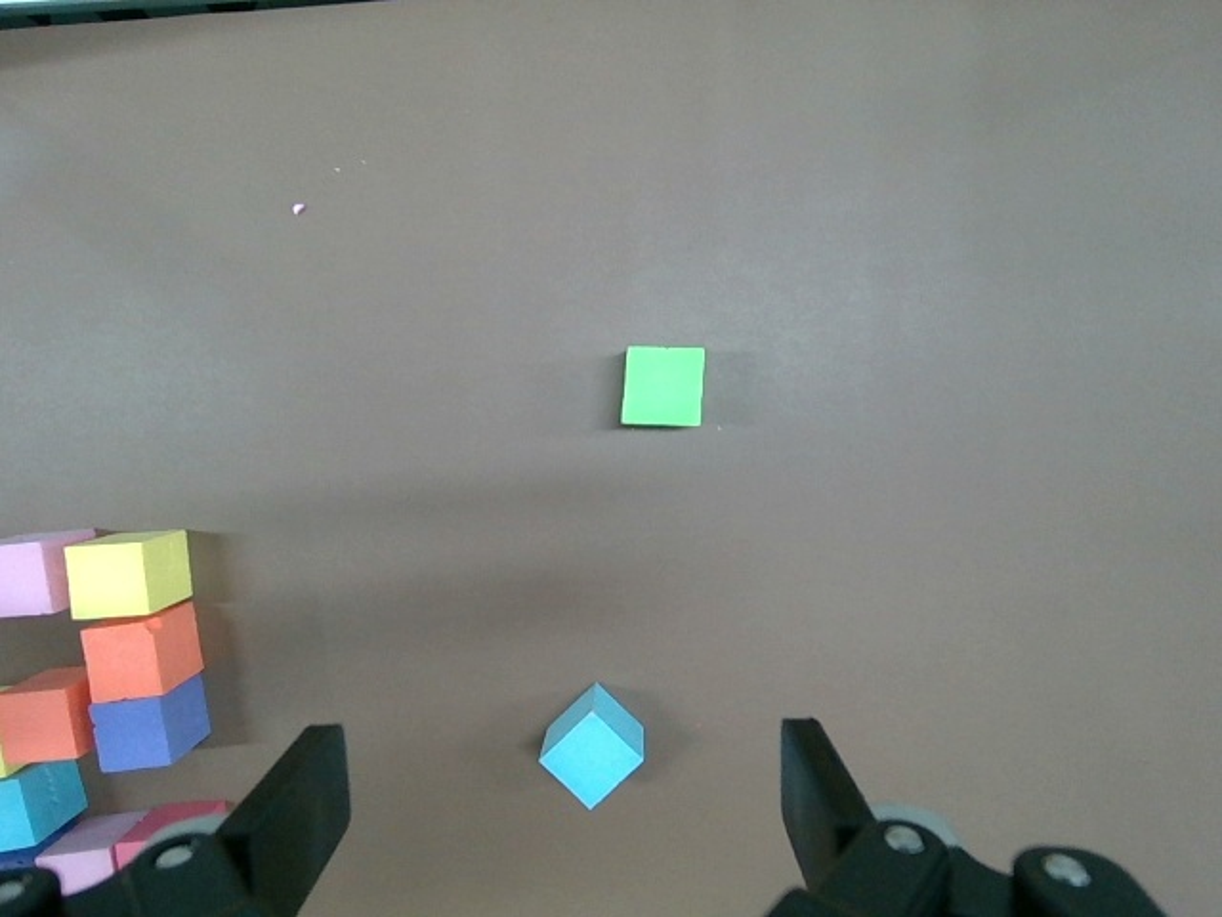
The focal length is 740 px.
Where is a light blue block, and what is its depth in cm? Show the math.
Position in the image: (44, 793)
Opposite edges: (36, 764), (45, 840)
Size in pixels = sqrt((45 - 36)^2 + (840 - 764)^2) = 77 px
Physical size ≈ 6.3 cm
Distance from the camera = focal length * physical size / size in pixels = 740 * 6.3 / 77 = 60.5 cm
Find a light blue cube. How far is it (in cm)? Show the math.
Position in the image: (596, 740)
Opposite edges: (559, 781), (626, 713)
Size in pixels = sqrt((626 - 559)^2 + (781 - 713)^2) = 95 px
Physical size ≈ 7.5 cm
Distance from the camera = focal length * physical size / size in pixels = 740 * 7.5 / 95 = 58.4 cm
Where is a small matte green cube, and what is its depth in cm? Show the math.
Position in the image: (663, 377)
Opposite edges: (624, 385), (700, 388)
Size in pixels = sqrt((700 - 624)^2 + (388 - 385)^2) = 76 px
Physical size ≈ 5.7 cm
Distance from the camera = focal length * physical size / size in pixels = 740 * 5.7 / 76 = 55.5 cm
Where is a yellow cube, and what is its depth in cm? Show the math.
Position in the image: (134, 574)
Opposite edges: (125, 533), (133, 616)
Size in pixels = sqrt((133 - 125)^2 + (616 - 533)^2) = 83 px
Physical size ≈ 6.7 cm
Distance from the camera = focal length * physical size / size in pixels = 740 * 6.7 / 83 = 59.7 cm
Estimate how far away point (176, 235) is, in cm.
61.3
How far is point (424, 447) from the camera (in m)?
0.624
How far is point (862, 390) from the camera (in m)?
0.608
